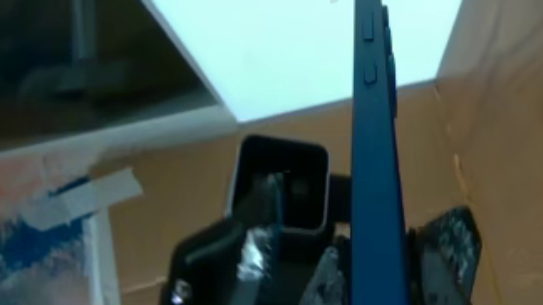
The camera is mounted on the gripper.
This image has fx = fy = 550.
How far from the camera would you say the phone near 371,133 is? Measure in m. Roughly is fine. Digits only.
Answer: 0.11
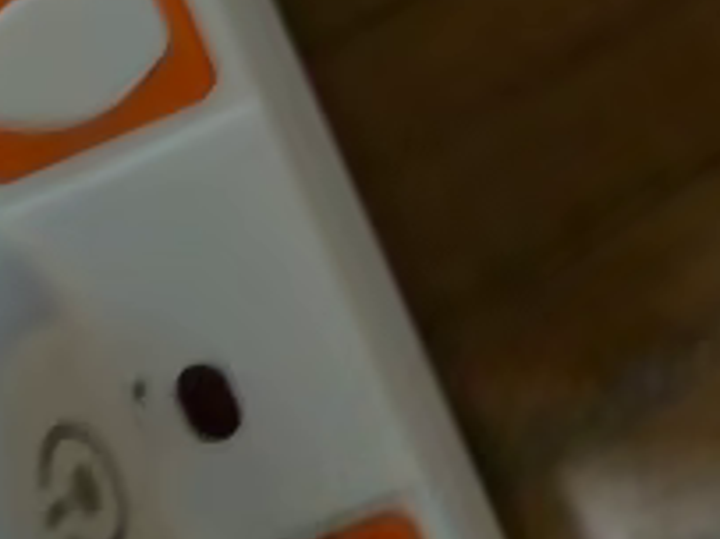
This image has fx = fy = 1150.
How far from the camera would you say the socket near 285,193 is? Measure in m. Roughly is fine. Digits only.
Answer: 0.10
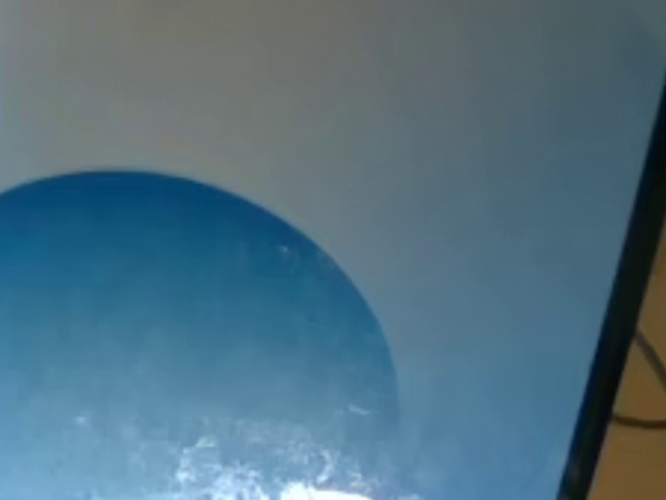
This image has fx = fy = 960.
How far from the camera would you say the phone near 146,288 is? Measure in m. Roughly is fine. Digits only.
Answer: 0.07
